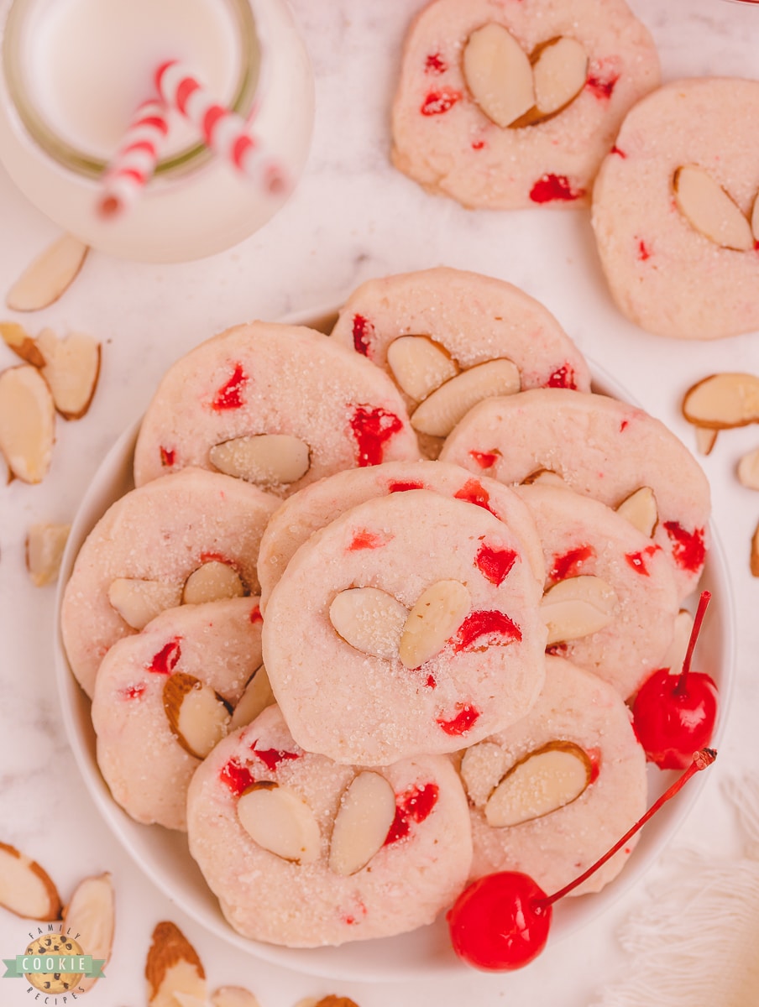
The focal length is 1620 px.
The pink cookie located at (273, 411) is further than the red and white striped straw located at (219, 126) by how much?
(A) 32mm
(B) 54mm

(B) 54mm

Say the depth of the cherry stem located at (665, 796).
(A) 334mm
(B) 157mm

(A) 334mm

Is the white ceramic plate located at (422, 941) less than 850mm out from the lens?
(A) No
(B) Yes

(B) Yes

